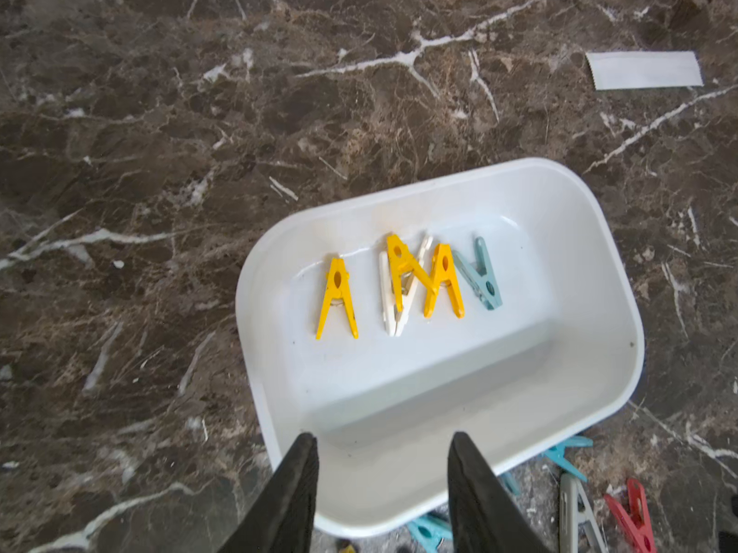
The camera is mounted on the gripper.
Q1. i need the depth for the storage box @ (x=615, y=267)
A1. Approx. 20.5 cm.

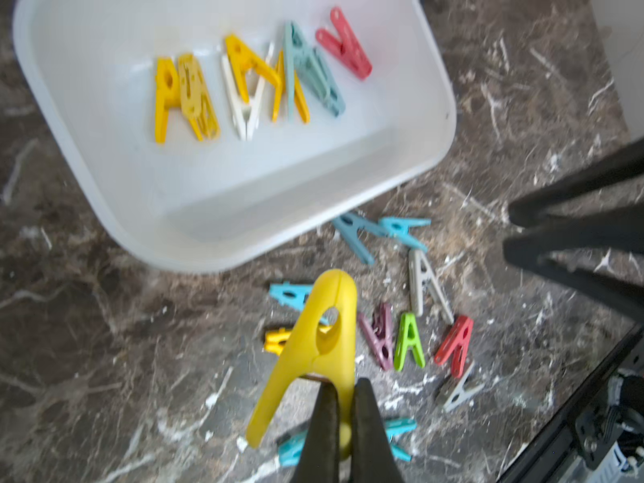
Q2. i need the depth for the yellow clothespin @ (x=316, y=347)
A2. Approx. 7.9 cm.

